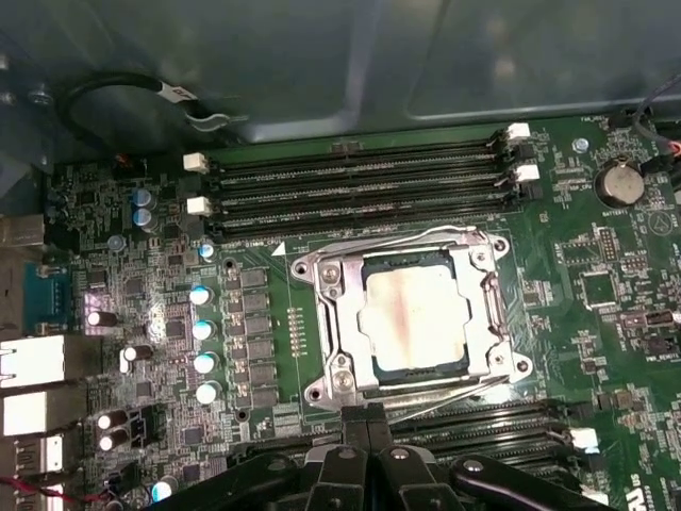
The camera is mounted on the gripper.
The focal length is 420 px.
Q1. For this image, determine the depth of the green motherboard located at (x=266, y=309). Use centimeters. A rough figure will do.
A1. Close to 18 centimeters.

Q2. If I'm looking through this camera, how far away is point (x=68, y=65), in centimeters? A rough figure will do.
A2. Estimated at 14 centimeters.

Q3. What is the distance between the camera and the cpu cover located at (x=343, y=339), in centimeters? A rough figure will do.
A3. Roughly 18 centimeters from the viewpoint.

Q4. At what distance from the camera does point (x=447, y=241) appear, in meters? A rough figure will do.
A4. Looks like 0.20 meters.

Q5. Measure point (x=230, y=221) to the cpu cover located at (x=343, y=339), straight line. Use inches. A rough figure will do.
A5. Straight line: 3 inches.

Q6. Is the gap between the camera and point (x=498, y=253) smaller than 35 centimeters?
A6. Yes

